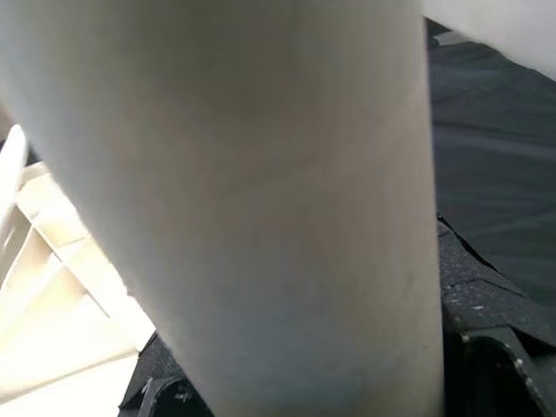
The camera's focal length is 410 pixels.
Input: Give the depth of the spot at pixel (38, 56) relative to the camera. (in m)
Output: 0.042 metres
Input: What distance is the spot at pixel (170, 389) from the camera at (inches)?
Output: 2.4 inches
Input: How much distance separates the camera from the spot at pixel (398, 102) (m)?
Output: 0.048 metres
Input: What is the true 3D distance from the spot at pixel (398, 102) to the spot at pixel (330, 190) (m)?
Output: 0.013 metres
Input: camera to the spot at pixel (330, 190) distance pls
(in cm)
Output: 4.8 centimetres
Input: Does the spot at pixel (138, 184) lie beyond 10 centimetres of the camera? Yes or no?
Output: No
